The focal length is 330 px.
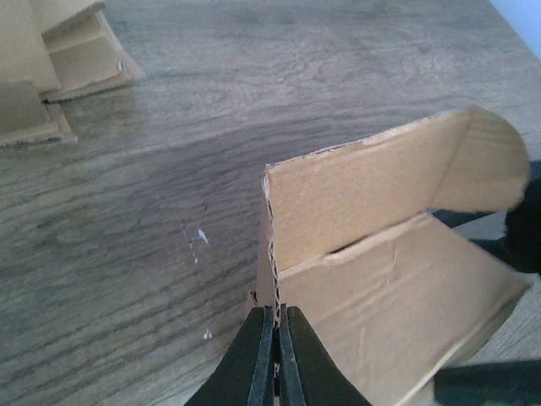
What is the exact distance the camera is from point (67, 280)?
18.9cm

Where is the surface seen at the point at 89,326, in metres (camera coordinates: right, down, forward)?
(-0.103, 0.067, 0.183)

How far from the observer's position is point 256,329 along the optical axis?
0.248ft

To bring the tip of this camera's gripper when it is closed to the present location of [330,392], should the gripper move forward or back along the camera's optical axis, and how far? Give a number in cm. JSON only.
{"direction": "back", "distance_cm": 4.3}

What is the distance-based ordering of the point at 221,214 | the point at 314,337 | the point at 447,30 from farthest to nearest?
the point at 447,30, the point at 221,214, the point at 314,337

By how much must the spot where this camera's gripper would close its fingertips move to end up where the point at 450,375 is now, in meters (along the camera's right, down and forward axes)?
(0.062, 0.025, 0.020)

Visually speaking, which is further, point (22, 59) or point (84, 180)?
point (84, 180)

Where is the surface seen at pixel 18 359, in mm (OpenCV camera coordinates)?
(-130, 78, 167)

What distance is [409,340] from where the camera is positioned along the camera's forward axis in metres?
0.138

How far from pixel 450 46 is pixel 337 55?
203 millimetres

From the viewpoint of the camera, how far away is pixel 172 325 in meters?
0.197

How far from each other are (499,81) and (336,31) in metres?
0.255

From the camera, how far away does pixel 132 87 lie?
258mm

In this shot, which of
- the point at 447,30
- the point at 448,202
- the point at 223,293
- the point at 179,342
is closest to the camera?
the point at 448,202

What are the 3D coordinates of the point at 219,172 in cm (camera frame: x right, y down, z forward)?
(-4.1, -2.5, 25.1)

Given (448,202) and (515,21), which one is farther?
(515,21)

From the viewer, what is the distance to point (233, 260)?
0.742 feet

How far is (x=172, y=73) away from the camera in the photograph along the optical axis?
0.277m

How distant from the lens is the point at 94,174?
0.220 m

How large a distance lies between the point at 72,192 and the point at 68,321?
0.080 m

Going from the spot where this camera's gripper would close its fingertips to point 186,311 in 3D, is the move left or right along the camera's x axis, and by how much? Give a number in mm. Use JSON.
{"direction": "left", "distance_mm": 54}

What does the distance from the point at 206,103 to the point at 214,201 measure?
90 mm

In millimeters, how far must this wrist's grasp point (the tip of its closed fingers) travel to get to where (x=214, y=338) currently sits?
122

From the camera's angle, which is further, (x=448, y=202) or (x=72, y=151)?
(x=72, y=151)

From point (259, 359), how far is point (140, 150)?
20.9cm

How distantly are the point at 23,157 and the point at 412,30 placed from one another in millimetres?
459

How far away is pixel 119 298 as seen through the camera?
194 millimetres
